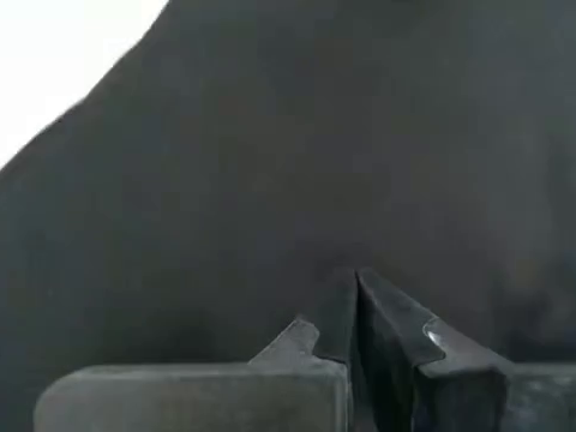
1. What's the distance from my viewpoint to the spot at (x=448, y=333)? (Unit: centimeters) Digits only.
6.5
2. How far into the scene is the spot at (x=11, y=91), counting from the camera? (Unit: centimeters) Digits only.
17.3
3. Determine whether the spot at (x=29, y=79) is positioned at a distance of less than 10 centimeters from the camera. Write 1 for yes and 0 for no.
0
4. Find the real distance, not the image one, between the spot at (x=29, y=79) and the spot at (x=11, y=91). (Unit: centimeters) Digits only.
0.9
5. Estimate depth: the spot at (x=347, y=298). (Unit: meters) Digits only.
0.083
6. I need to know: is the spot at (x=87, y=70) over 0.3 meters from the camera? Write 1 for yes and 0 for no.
0
